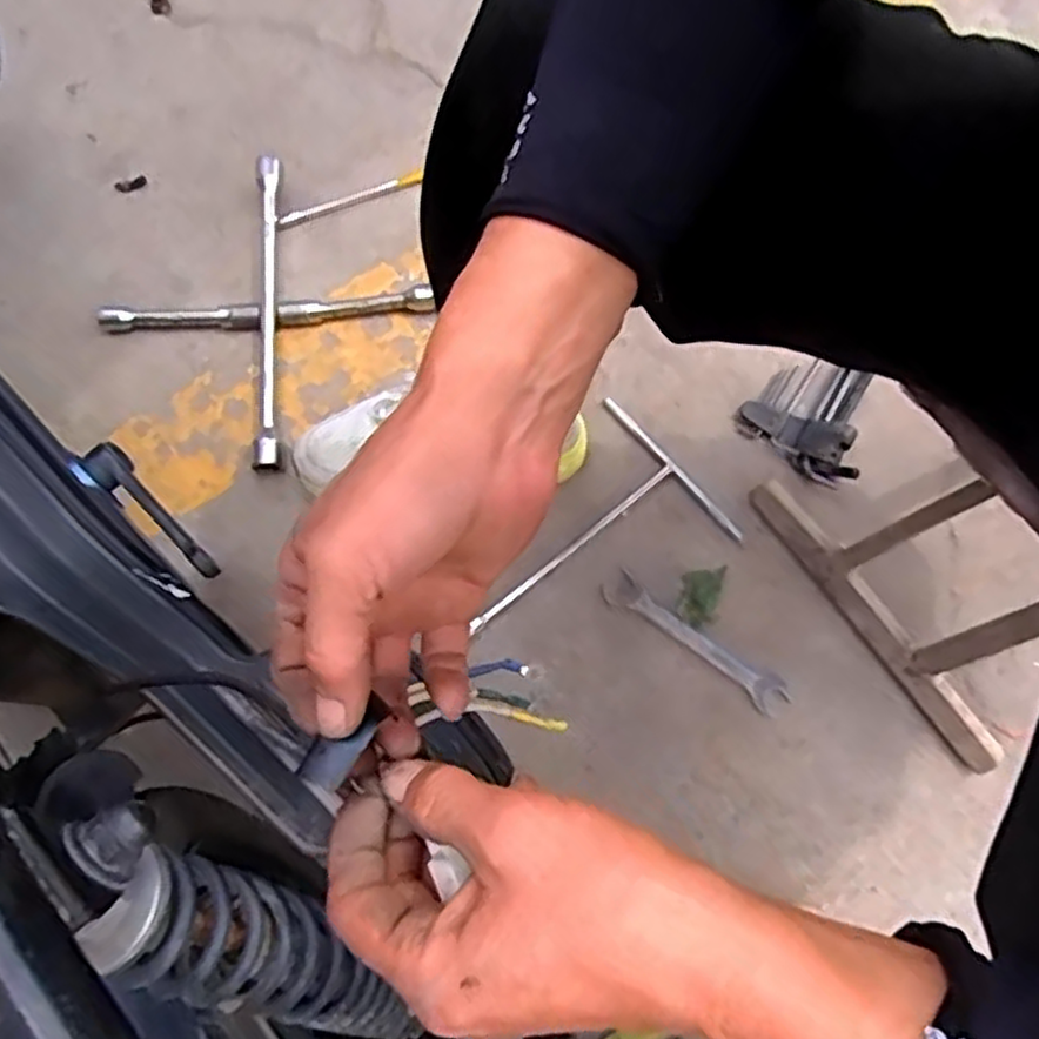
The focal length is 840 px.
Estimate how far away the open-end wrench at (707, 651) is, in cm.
78.2
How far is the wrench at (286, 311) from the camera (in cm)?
85.4
